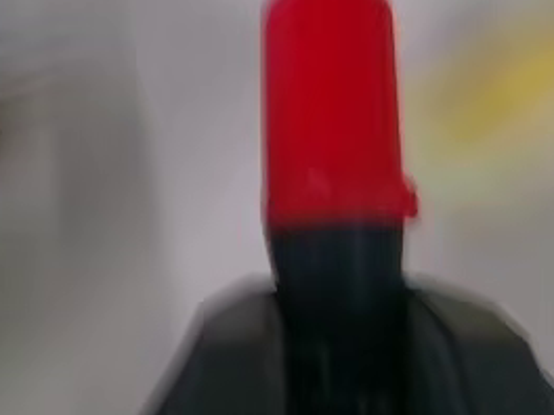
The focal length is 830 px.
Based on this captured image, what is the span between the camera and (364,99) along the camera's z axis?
93 millimetres

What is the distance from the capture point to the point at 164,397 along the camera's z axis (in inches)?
2.79

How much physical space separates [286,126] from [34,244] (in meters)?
0.096

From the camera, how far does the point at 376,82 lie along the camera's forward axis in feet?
0.309

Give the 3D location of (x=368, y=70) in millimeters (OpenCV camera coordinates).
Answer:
(10, -15, 94)

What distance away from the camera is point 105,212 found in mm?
172

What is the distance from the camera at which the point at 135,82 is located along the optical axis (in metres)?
0.184

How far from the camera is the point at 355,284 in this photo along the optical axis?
0.087 m

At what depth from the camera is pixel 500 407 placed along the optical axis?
67 mm

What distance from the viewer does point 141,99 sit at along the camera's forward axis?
0.598 feet

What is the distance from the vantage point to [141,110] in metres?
0.181

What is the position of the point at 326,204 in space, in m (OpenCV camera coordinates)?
(0.005, 0.000, 0.089)

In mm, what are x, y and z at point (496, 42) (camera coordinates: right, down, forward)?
(41, -31, 158)
